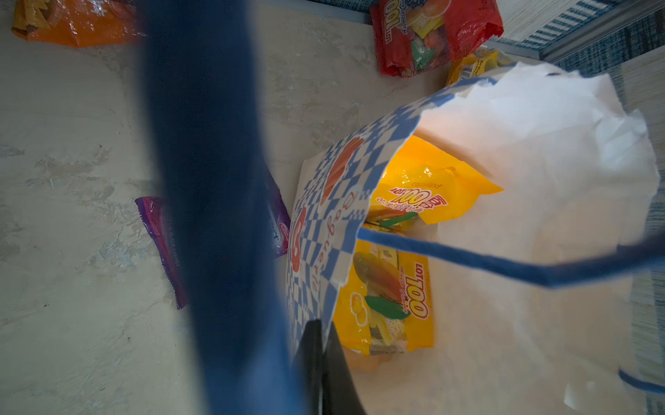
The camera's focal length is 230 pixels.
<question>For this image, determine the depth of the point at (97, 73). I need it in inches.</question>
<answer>11.7</answer>
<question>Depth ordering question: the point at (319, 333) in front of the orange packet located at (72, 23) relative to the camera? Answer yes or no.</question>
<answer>Yes</answer>
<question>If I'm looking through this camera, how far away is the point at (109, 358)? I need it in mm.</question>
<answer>278</answer>
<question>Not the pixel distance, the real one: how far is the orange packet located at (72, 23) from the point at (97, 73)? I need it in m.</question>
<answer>0.051</answer>
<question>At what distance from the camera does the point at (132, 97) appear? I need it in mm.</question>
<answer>305</answer>
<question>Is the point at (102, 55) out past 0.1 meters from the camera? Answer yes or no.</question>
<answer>Yes</answer>
